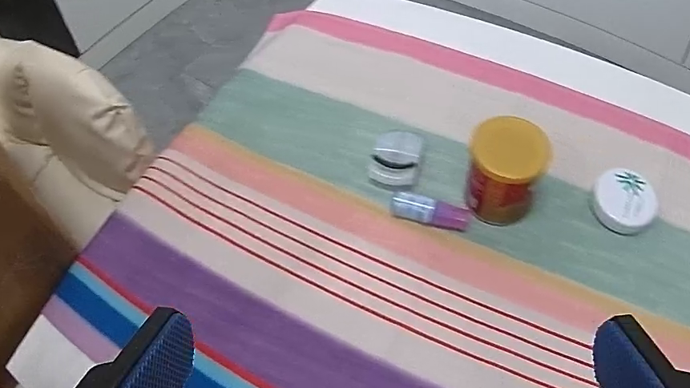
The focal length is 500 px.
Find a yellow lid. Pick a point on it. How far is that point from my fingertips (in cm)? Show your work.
Where the fingertips would meet: pixel (394, 311), depth ≈ 12.9 cm
Yellow lid: pixel (506, 171), depth ≈ 32.3 cm
Forward = object depth - fingertip depth = 32.3 - 12.9 = 19.4 cm
Right of the fingertips ≈ 7.7 cm
Down from the fingertips ≈ -3.9 cm
Straight-line distance = √(forward² + right² + down²) = √(19.4² + 7.7² + (-3.9)²) = 21.2 cm
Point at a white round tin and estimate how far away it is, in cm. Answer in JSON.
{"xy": [627, 200], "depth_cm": 35.9}
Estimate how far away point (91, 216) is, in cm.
43.2
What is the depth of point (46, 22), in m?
0.994
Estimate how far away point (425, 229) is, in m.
0.368
